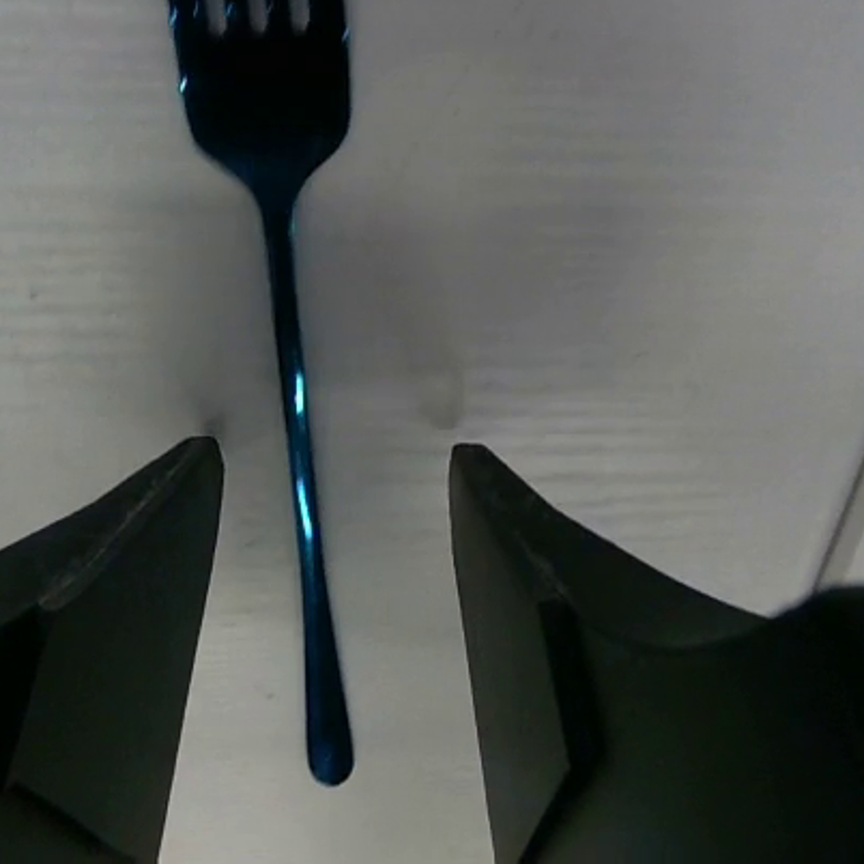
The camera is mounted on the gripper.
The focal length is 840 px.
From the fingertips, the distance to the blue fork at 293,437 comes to 0.3 in.
